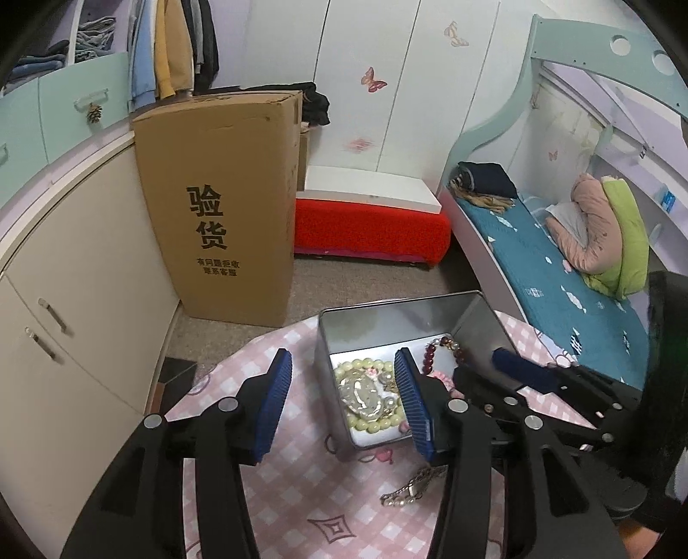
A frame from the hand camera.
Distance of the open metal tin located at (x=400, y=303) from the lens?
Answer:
~19.1 cm
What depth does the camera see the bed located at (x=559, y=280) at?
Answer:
~90.1 cm
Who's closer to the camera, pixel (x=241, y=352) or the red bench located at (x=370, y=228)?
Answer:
pixel (x=241, y=352)
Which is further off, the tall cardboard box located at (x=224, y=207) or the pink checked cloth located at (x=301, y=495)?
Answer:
the tall cardboard box
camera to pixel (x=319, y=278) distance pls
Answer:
~129.0 cm
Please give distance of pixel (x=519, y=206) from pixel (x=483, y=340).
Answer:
~158.4 cm
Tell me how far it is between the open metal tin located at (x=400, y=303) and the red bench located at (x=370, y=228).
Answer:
~105.3 cm
